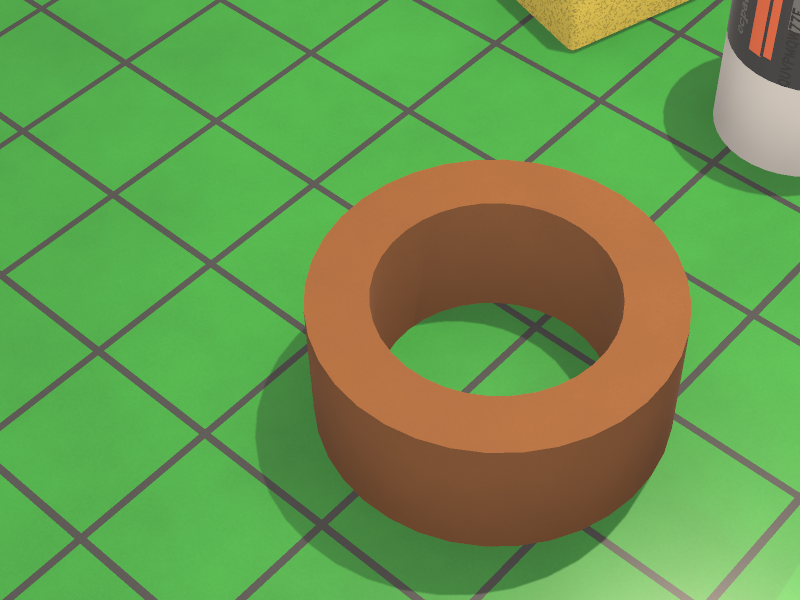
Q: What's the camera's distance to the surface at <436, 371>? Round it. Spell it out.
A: fifty-one centimetres
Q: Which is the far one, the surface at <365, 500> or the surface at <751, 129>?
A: the surface at <751, 129>
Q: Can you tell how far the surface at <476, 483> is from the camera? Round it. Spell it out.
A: forty-four centimetres
